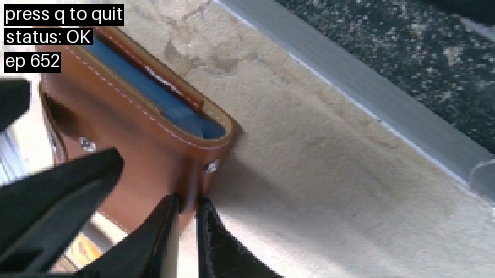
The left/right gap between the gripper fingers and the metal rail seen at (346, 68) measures 44 mm to the right.
